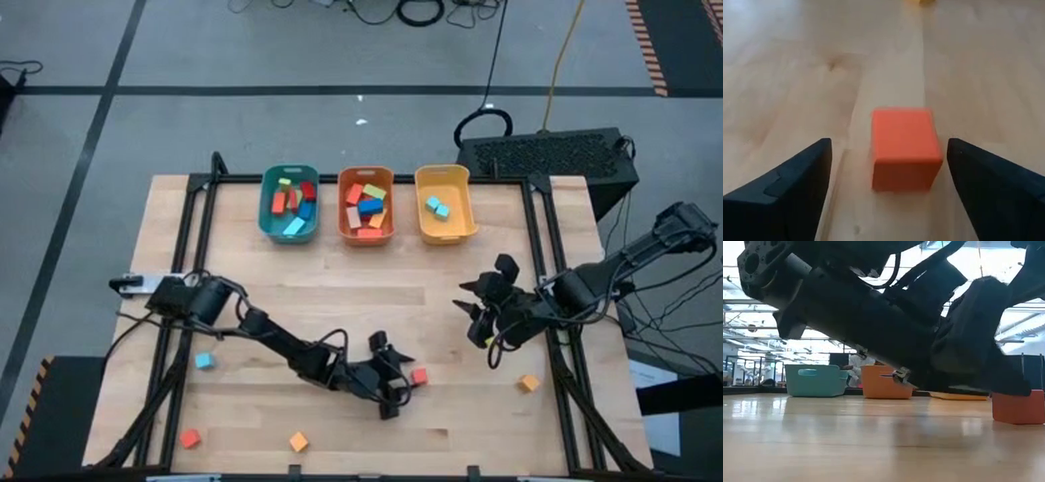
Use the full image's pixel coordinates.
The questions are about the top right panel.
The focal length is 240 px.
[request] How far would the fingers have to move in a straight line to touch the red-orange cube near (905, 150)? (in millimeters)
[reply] 16 millimeters
